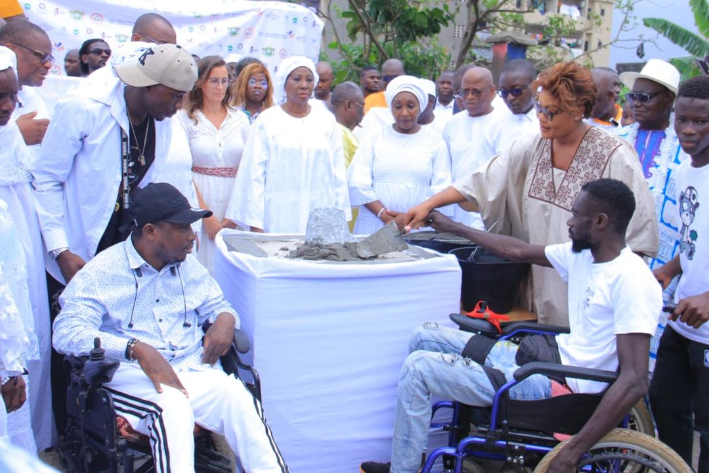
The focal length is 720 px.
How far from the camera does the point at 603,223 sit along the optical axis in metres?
2.92

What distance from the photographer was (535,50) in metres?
18.9

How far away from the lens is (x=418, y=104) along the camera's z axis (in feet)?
16.5

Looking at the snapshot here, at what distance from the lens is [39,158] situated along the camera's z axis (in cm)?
340

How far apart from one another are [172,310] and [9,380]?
0.74m

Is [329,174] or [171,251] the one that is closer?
[171,251]

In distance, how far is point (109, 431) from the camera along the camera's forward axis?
2623 mm

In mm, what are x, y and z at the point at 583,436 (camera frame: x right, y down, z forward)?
(875, 762, 2740)

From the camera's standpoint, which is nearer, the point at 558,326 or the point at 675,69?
the point at 558,326

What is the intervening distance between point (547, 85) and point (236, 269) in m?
1.76

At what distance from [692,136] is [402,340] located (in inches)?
62.2

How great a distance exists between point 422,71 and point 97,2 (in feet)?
20.5

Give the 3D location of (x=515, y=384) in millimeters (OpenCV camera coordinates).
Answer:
(643, 593, 2877)

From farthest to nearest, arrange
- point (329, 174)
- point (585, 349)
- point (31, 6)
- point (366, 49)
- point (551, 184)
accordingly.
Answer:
1. point (366, 49)
2. point (31, 6)
3. point (329, 174)
4. point (551, 184)
5. point (585, 349)

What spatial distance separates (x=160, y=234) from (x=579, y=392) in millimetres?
1852

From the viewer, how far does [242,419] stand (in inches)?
111

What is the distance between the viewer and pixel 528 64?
18.5 ft

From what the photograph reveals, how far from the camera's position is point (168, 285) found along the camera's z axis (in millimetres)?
3111

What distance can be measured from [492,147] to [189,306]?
3.23 meters

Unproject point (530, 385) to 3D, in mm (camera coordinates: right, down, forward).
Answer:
(732, 622, 2994)

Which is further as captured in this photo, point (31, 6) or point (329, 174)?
point (31, 6)

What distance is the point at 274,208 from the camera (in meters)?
4.88

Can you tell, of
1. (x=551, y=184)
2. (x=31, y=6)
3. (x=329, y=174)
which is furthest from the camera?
(x=31, y=6)
